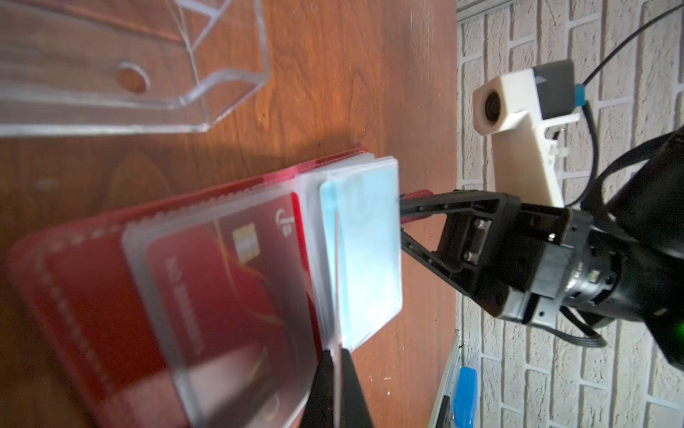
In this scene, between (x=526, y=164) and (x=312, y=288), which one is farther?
(x=526, y=164)

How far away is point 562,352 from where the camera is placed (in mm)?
536

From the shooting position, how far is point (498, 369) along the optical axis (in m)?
0.611

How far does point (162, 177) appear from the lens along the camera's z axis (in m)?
0.069

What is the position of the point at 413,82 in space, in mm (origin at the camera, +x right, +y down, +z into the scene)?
(88, -149, 270)

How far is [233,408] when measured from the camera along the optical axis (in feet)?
0.258

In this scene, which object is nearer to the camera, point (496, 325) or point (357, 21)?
point (357, 21)

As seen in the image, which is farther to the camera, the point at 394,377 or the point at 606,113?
the point at 606,113

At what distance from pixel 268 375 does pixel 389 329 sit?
162 mm

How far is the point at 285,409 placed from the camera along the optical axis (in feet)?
0.313

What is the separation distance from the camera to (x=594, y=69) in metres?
0.460

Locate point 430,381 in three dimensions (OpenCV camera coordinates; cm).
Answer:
(14.7, 22.8, 37.0)

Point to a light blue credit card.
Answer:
[369, 241]

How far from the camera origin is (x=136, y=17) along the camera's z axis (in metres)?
0.062

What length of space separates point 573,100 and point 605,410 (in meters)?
0.711

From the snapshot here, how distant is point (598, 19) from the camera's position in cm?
45.1

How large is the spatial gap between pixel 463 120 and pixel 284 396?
670 millimetres

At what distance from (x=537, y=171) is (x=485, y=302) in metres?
0.085
